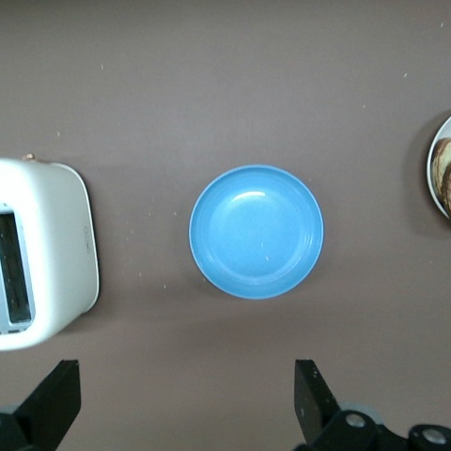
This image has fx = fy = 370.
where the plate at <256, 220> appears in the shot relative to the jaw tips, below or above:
above
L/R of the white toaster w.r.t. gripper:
left
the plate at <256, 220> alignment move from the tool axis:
77 mm to the right and 42 mm up
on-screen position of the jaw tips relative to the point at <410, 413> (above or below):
above
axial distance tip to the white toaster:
277 mm
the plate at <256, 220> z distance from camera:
552 mm
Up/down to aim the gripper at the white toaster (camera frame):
up
